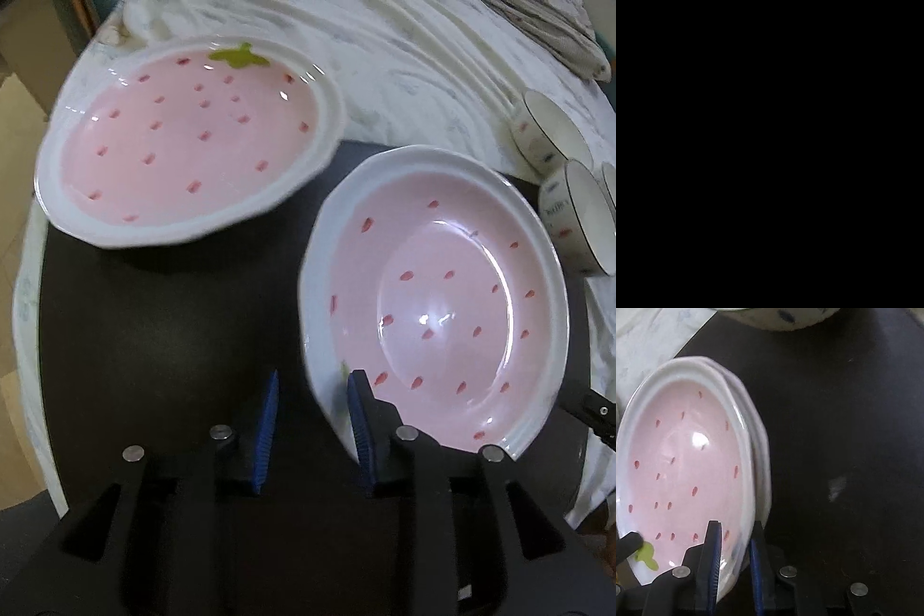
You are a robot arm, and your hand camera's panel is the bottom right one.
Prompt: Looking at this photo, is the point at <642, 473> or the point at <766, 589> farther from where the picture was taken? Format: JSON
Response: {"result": "point at <642, 473>"}

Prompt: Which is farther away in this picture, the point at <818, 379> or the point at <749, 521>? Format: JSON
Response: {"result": "point at <818, 379>"}

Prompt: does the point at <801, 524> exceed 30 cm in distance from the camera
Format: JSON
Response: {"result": false}

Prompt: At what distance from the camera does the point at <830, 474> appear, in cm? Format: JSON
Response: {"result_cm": 14.0}

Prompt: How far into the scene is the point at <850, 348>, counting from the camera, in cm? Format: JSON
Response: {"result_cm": 13.1}

